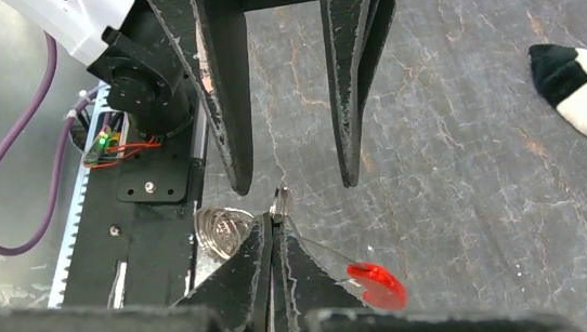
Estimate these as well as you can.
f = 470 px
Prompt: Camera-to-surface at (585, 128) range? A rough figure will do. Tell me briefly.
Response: Maybe 0.47m.

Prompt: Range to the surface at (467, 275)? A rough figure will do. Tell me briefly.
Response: Somewhere near 0.42m.

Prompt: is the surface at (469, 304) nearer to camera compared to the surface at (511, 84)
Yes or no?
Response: Yes.

